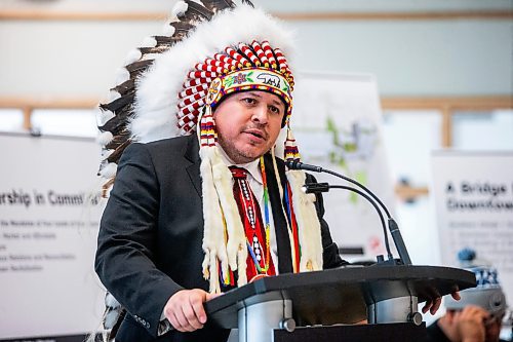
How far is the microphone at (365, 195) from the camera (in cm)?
392.4
